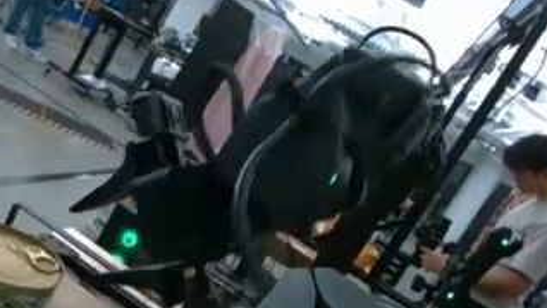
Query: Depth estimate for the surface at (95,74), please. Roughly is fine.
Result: 5.3 m.
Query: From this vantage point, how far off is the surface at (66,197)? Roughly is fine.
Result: It's about 3.3 m away.
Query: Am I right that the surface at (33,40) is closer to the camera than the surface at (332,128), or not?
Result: No
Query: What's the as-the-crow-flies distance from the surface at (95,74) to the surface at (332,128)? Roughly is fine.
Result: The distance is about 5.3 m.
